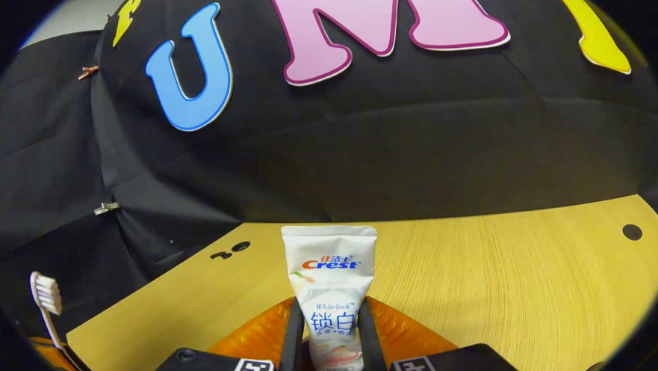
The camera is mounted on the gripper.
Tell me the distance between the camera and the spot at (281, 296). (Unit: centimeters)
33.7 centimeters.
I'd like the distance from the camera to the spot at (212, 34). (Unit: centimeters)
35.8 centimeters.
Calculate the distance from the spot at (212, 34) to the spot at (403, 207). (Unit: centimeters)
56.2 centimeters.
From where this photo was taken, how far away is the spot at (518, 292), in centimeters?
18.7 centimeters.
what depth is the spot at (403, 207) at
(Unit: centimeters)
44.6 centimeters.
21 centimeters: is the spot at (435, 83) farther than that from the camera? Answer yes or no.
Yes.
